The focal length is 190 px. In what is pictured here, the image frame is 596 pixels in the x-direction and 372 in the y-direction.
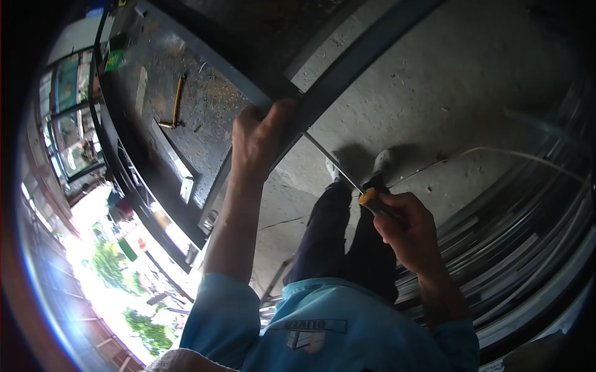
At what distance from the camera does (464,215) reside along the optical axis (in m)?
0.570

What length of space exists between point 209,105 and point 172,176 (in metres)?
0.282

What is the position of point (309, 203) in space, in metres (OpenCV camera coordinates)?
(-0.041, 0.141, 1.308)

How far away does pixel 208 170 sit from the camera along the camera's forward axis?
375mm

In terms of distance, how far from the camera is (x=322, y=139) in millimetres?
1006

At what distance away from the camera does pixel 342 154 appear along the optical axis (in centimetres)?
100.7

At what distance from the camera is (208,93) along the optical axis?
285mm

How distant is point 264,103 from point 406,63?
832 mm

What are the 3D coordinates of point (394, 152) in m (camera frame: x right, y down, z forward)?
(0.407, -0.156, 0.924)

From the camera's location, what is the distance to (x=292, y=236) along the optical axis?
149.8 cm

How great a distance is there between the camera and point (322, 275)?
48.0 cm

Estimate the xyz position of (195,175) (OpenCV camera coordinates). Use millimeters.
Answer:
(-291, -17, 399)

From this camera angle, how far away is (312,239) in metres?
0.601

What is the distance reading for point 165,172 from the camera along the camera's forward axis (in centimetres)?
43.6

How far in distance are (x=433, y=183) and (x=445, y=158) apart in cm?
16.1

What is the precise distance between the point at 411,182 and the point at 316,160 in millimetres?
553
